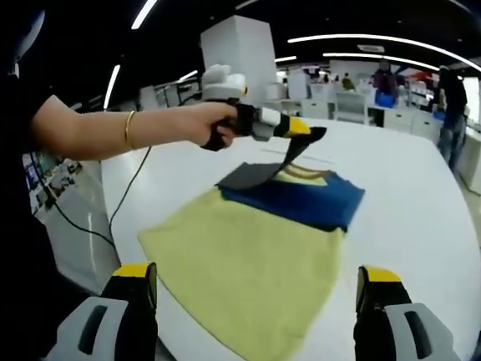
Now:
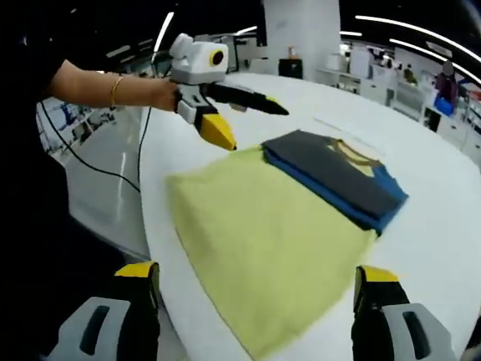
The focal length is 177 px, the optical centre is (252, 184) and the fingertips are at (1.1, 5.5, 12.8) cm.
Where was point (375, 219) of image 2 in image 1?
[338, 220]
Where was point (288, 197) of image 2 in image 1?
[253, 224]
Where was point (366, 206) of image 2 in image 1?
[326, 212]
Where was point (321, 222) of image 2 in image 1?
[288, 238]
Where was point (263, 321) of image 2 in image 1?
[267, 338]
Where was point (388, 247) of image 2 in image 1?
[358, 240]
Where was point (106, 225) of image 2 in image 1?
[90, 281]
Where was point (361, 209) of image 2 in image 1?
[322, 216]
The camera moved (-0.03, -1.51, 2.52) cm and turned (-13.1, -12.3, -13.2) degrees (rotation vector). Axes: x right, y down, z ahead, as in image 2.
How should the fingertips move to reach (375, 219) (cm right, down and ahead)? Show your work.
In image 1: (338, 220)
Lens distortion: too large to triangulate
Estimated depth ~ 22.9 cm
Right of the camera ~ 19.5 cm
Down from the camera ~ 5.6 cm
Offset = (right, down, depth) - fingertips = (19.5, 5.6, 22.9) - (1.1, 5.5, 12.8) = (18.4, 0.1, 10.1) cm
Between the fingers? no
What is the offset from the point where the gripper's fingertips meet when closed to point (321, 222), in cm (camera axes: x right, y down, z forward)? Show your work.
In image 1: (288, 238)
Lens distortion: small
With the camera's turn undone = (288, 238) rotated by (13.1, 12.3, 13.2) degrees = (318, 209)
Disparity in y = 209 - 222 = -13 px
Pixels from centre = 209 - 184 = 25 px
Depth = (focal length * move down - pixels from centre * move ahead) / disparity = (177 * (-1.51) - 25 * 2.52) / (-13) = (-267.27 - 63) / (-13) = -330.27 / (-13) = 25.4 cm
Right of the camera ~ 10.5 cm
Down from the camera ~ 5.9 cm
Offset = (right, down, depth) - fingertips = (10.5, 5.9, 25.4) - (1.1, 5.5, 12.8) = (9.4, 0.4, 12.6) cm
Between the fingers? no
